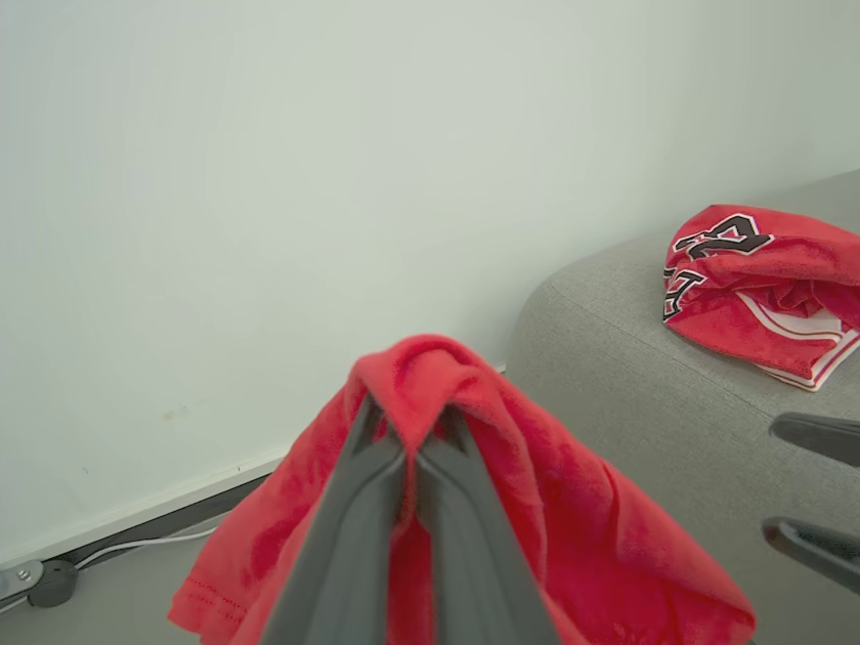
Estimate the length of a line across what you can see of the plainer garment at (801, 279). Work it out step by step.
True span ≈ 13.9 cm
Opposite edges: (774, 377), (818, 220)
Span in pixels = sqrt((818 - 774)^2 + (377 - 220)^2) = 163 px
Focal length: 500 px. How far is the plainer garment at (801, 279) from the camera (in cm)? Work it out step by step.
Distance from the camera = focal length * true span / span in pixels = 500 * 13.9 / 163 = 42.6 cm
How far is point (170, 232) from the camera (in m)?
0.490
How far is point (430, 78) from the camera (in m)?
0.534
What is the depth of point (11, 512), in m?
0.552
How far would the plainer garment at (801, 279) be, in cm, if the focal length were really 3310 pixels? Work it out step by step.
Distance from the camera = focal length * true span / span in pixels = 3310 * 13.9 / 163 = 282.3 cm
